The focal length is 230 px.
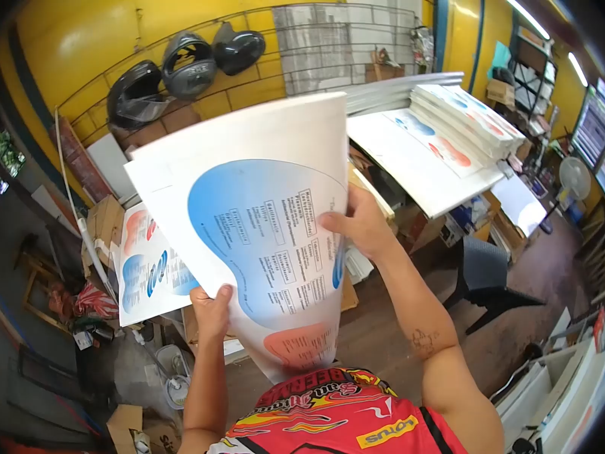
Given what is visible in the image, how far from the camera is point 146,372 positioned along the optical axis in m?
1.09

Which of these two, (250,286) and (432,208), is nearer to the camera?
(250,286)

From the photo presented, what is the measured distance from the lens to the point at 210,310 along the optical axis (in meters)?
0.33

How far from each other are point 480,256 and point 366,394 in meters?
1.21

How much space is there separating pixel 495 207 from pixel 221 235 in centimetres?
199.8

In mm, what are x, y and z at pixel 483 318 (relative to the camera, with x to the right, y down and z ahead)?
(1171, 561, 1055)

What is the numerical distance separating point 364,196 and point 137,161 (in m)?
0.28

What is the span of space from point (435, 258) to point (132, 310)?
5.314ft

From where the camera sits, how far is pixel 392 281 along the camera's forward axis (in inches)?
12.40

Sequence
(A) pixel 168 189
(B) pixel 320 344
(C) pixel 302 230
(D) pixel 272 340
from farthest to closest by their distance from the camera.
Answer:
(B) pixel 320 344
(D) pixel 272 340
(C) pixel 302 230
(A) pixel 168 189

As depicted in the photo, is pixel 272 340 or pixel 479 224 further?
pixel 479 224

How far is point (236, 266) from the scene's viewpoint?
0.29 m

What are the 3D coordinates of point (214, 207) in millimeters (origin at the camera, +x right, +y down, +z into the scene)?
(-95, -21, 239)

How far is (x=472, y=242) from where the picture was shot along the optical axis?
3.649 ft

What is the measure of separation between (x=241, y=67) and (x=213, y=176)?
3.162 feet

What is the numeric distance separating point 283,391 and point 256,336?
122 mm

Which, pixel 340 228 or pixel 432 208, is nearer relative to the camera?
pixel 340 228

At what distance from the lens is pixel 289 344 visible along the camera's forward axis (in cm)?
42.7

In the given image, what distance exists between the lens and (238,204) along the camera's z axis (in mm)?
239

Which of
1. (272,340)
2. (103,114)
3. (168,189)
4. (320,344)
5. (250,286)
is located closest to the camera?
(168,189)

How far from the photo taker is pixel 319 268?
0.32 meters

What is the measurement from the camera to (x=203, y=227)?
255 mm

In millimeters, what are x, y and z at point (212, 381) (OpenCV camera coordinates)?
(-158, 274, 323)
